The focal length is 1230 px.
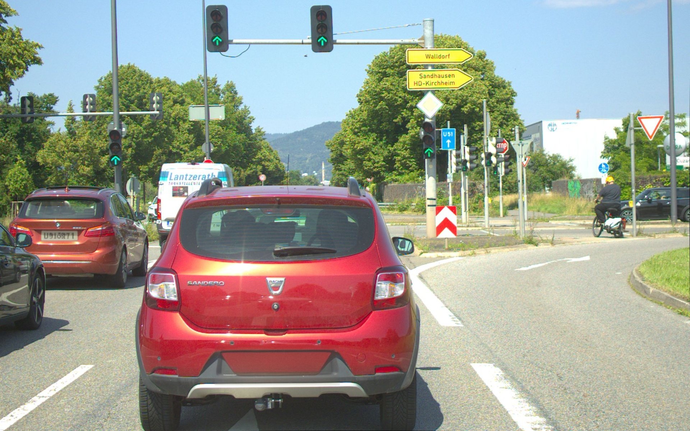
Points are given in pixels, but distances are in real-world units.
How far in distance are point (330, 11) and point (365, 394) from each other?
100 feet

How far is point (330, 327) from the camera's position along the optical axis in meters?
7.07

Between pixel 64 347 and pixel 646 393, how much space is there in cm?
571

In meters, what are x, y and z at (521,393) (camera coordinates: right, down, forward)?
(1.36, 1.37, 9.35)

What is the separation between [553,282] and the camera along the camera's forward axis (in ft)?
66.5

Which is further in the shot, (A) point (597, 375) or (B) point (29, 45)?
(B) point (29, 45)

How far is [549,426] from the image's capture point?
7992 mm

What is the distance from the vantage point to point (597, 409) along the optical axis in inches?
338

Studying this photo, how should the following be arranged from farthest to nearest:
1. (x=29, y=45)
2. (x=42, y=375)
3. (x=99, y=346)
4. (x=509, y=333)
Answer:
(x=29, y=45), (x=509, y=333), (x=99, y=346), (x=42, y=375)

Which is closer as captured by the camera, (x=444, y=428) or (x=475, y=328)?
(x=444, y=428)

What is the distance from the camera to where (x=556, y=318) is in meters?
14.6

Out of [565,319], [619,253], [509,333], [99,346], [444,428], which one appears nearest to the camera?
[444,428]

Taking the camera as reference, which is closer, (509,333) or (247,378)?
(247,378)

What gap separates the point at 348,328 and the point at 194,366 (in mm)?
911

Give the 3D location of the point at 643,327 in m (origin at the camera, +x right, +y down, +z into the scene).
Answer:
(3.32, 1.28, 13.61)

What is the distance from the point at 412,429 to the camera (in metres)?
7.45

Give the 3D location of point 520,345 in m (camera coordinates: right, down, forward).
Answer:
(1.75, 1.31, 12.10)

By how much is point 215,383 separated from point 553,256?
70.3 ft

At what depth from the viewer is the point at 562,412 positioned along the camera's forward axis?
28.1 feet

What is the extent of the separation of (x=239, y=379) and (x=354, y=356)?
680mm

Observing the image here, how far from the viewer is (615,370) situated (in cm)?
1038

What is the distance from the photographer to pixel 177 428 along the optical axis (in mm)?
7416

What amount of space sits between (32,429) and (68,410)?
0.62 meters
